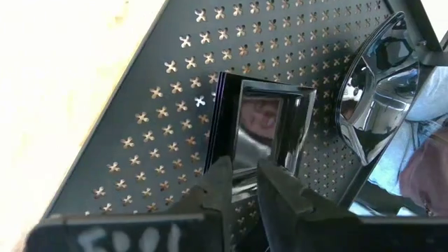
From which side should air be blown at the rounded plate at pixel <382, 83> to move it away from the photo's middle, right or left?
Left
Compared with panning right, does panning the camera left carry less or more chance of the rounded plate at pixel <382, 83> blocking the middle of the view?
Less
